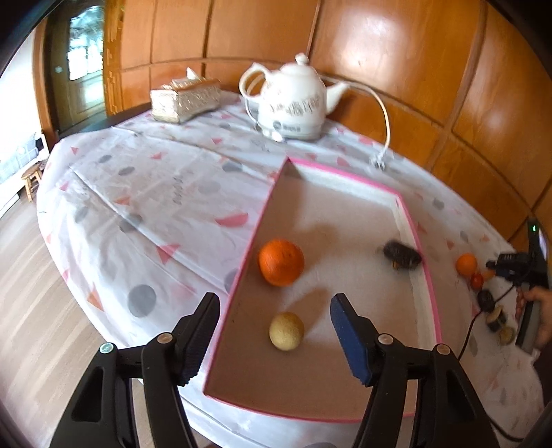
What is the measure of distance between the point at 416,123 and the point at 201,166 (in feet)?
1.595

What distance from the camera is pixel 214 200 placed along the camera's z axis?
252 mm

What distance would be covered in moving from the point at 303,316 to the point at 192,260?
0.369 ft

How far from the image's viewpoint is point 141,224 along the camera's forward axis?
205 mm

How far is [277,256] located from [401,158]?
1.487 ft

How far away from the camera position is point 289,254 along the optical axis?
0.164 metres

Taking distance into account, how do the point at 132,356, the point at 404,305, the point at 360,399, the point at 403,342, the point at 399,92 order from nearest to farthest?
the point at 132,356, the point at 360,399, the point at 403,342, the point at 404,305, the point at 399,92

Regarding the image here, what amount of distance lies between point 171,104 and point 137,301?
1.513ft

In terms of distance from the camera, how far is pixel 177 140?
362mm

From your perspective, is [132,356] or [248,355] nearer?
[132,356]

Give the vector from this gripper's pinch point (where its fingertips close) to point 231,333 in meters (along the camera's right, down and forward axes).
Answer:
(-0.032, 0.037, 0.017)

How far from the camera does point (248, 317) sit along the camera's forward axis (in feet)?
0.523

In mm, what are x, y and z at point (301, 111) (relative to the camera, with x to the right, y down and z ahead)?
(53, -251, 355)

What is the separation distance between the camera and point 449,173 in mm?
382

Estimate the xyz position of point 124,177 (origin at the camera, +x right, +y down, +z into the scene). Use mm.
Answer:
(-236, -98, 262)

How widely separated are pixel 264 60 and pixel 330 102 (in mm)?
275

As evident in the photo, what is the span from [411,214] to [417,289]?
17.1 cm

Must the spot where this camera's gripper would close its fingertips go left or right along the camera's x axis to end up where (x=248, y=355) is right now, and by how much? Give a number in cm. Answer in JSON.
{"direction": "left", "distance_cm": 1.8}

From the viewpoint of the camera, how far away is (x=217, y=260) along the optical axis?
193 millimetres

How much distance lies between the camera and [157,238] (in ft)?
0.645

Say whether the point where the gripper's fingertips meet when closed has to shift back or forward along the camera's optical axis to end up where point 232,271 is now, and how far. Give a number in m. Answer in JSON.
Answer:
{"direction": "forward", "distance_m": 0.058}

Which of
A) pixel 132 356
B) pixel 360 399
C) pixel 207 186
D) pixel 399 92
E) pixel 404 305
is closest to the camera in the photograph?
pixel 132 356

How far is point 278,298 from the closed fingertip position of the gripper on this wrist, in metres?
0.047

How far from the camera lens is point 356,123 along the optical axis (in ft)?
1.472

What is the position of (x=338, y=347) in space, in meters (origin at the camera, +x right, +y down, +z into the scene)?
(0.053, 0.089, 0.152)

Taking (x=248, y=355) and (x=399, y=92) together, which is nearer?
(x=248, y=355)

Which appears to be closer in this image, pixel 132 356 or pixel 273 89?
pixel 132 356
